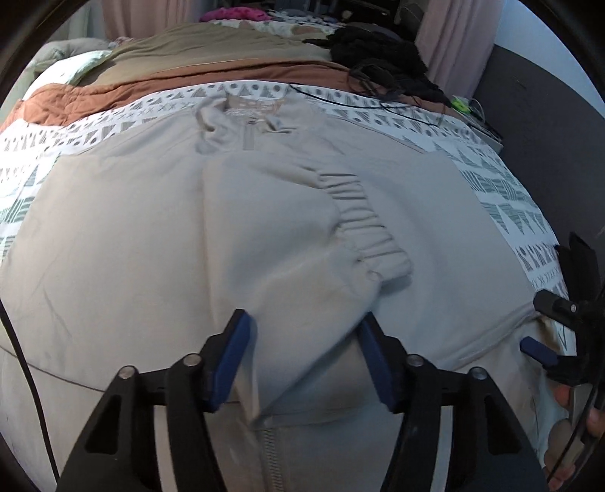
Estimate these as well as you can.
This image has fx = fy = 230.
**Is point x=318, y=144 more in the foreground than the large beige zip-front jacket at x=151, y=235? Answer yes or no.**
No

**Tell me how far into the scene point x=141, y=371 sits, measured from the camera. A rough figure will do. Answer in a sentence.**
Its depth is about 4 in.

**Tell me the distance between the large beige zip-front jacket at x=151, y=235 and point x=436, y=148. A rough figure will do. Answer in a sentence.**
It comes to 19 in.

